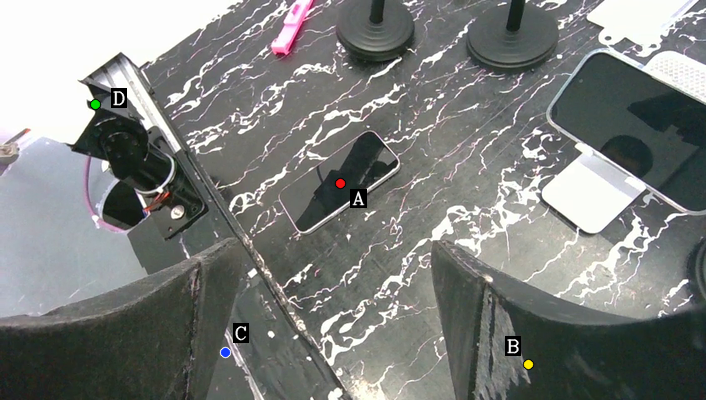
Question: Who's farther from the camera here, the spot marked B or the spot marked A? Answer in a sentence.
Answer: Measured from the camera, the farther of the spot marked B and the spot marked A is the spot marked A.

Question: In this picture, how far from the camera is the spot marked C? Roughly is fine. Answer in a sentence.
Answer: Measured from the camera, the spot marked C is 39 centimeters away.

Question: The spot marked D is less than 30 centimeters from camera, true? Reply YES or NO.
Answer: NO

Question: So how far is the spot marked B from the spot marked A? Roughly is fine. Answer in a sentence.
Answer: A straight line from the spot marked B to the spot marked A would be 38 centimeters long.

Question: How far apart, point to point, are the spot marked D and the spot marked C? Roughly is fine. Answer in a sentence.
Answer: In the real scene, the spot marked D and the spot marked C are separated by 30 centimeters, point to point.

